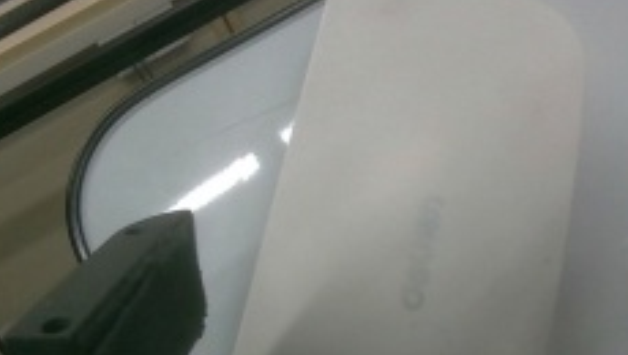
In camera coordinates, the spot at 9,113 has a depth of 34.2 inches.
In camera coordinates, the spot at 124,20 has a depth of 46.9 inches.
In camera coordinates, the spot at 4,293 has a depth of 52.8 inches.
